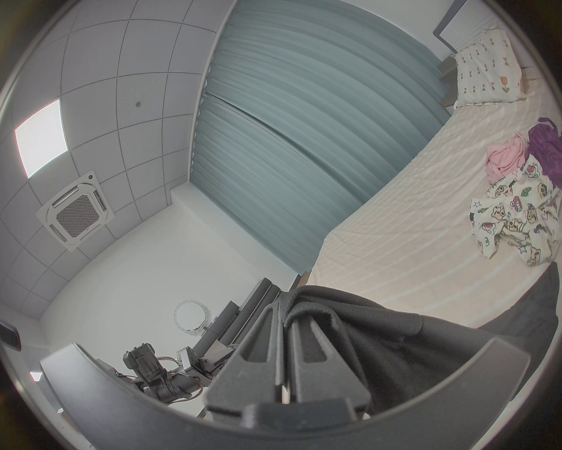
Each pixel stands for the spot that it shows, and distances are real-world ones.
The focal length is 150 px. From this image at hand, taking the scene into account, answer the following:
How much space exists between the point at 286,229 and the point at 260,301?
1.183 metres

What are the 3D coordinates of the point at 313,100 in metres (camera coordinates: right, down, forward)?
(0.312, -1.184, 1.168)

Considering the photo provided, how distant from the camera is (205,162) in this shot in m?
2.291

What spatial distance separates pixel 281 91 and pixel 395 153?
1.260 meters

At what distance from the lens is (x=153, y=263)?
2.006 m

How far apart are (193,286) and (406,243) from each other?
2.657 meters

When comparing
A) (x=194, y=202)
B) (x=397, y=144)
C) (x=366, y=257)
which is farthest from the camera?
(x=194, y=202)

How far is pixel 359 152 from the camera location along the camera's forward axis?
125.7 cm

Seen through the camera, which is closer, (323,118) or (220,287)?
(323,118)

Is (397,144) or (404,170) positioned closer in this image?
(404,170)

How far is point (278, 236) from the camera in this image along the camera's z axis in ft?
7.993

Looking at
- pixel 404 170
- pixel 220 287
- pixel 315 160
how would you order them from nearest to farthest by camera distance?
pixel 404 170 < pixel 315 160 < pixel 220 287

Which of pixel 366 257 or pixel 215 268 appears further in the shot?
pixel 215 268

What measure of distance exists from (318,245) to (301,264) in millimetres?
602

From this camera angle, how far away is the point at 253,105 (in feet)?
4.747

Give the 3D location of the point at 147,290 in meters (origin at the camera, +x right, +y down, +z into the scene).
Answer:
(-2.037, 1.001, 1.751)

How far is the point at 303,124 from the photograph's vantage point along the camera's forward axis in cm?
135.2

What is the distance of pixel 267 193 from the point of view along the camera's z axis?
81.23 inches

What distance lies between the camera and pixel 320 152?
1.435 metres

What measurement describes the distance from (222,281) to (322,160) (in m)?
2.327

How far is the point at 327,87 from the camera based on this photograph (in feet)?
3.433

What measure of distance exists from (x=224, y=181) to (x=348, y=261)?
2.180 m

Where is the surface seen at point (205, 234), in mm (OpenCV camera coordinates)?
(-1378, 177, 2618)
